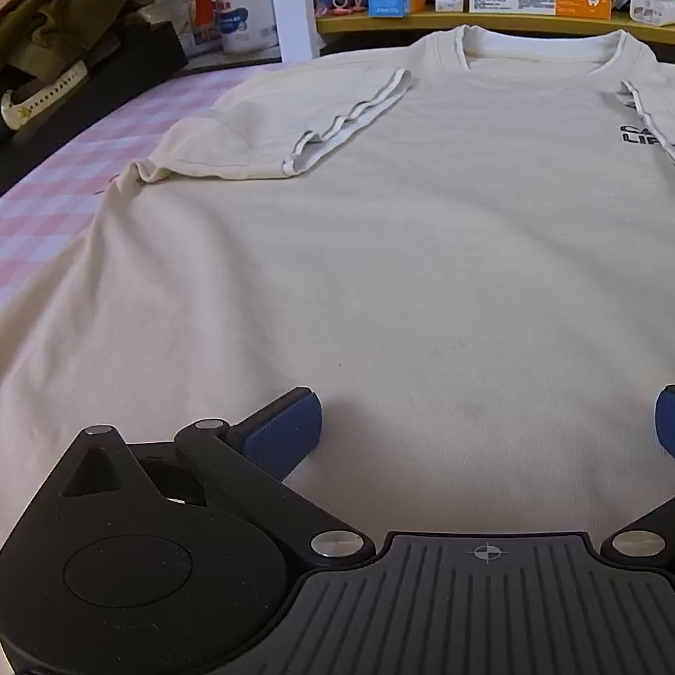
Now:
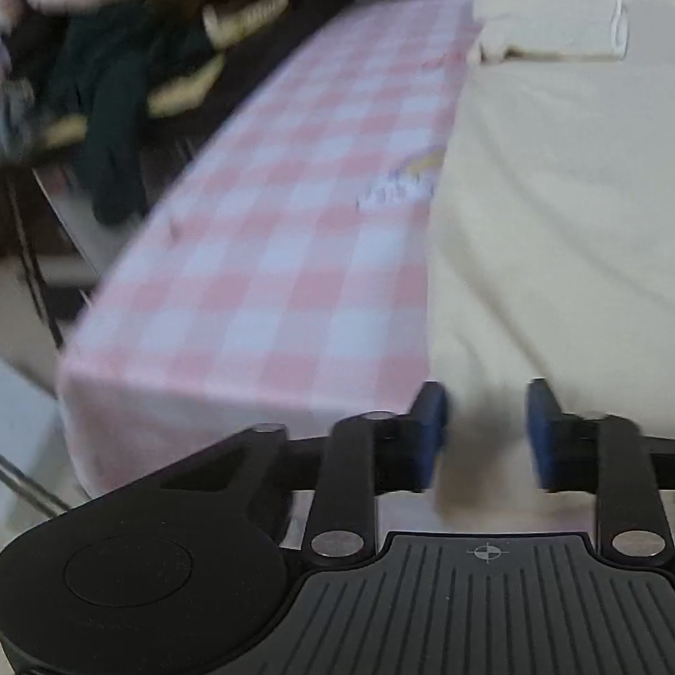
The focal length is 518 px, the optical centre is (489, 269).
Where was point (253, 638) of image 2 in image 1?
on the gripper
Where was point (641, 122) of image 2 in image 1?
[177, 314]
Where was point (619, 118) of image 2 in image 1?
[162, 301]
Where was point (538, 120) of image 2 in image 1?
[79, 297]
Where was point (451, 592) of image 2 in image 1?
on the gripper
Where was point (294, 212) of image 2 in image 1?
out of view
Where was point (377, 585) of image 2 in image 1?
on the gripper
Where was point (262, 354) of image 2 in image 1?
out of view
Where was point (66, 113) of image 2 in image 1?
out of view
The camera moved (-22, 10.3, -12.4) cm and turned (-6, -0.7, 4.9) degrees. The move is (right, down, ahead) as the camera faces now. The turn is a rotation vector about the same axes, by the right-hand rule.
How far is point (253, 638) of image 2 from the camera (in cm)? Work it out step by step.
Match in image 1: it moves with the camera, so can't triangulate
Depth by eye ≈ 4.0 cm
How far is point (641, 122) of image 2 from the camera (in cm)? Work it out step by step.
Match in image 1: (177, 314)
Lens distortion: too large to triangulate
Depth by eye ≈ 30.9 cm
